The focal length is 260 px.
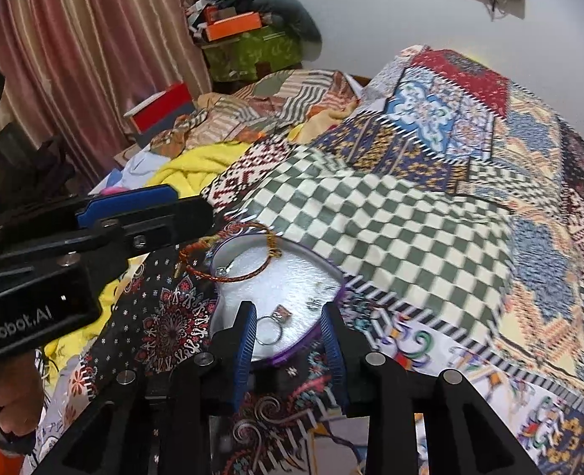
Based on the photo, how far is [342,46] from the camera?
3.898 feet

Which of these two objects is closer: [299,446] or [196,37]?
[299,446]

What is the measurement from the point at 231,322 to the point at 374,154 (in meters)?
0.304

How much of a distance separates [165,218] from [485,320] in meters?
0.205

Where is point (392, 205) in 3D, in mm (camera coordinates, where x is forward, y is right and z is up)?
(226, 92, 30)

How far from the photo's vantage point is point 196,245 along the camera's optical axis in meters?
0.235

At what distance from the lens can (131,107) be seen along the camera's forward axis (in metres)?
1.219

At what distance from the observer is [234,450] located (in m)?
0.128

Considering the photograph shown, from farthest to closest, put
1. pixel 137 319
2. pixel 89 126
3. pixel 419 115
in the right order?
pixel 89 126, pixel 419 115, pixel 137 319

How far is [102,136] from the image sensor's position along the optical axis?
1142 mm

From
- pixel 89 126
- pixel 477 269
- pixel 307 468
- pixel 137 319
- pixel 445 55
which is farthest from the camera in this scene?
pixel 89 126

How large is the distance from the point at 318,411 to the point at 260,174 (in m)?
0.248

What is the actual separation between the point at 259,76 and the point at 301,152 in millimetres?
964

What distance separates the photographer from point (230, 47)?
1106mm

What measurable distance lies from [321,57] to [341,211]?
5.135 ft

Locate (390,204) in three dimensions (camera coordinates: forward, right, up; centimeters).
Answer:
(22.7, 9.1, 3.1)

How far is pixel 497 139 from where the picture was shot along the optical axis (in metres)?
0.346

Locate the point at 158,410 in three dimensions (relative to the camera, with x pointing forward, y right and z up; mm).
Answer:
(60, -42, -54)

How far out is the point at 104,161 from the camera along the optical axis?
48.24 inches

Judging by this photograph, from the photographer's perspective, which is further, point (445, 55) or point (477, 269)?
point (445, 55)

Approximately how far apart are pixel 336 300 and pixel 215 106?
2.608ft

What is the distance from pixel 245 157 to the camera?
320mm

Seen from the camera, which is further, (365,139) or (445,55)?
(445,55)
